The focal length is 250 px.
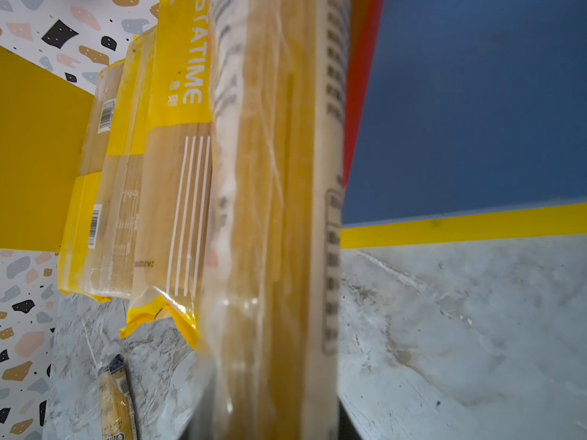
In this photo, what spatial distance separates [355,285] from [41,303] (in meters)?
0.87

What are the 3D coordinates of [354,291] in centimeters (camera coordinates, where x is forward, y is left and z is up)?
(27.8, -6.4, -7.2)

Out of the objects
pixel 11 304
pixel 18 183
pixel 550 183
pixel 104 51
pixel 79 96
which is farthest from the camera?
pixel 11 304

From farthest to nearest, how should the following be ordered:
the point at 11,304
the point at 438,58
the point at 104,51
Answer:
the point at 11,304 > the point at 104,51 > the point at 438,58

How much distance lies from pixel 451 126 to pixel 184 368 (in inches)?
16.87

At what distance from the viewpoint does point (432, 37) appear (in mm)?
139

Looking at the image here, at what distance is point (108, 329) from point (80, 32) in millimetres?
499

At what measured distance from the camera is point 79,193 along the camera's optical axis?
26.1cm

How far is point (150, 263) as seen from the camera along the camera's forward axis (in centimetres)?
15.9

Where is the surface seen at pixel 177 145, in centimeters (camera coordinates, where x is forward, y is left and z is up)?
(17.6, 8.6, 5.1)

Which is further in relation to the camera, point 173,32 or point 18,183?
point 18,183

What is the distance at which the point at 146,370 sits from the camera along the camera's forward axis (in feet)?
1.35

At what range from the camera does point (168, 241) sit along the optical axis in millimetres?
160

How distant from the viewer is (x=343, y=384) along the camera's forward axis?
26.7cm

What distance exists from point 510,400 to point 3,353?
975 mm

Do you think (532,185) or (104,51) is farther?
(104,51)

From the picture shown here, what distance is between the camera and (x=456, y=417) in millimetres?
225

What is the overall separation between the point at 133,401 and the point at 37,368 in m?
0.46

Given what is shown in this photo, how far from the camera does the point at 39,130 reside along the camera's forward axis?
0.25m

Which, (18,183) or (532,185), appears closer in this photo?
(532,185)

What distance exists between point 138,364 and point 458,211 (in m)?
0.52

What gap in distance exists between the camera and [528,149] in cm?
11.5

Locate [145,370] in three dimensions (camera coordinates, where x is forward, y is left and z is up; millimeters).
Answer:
(412, 259, -245)
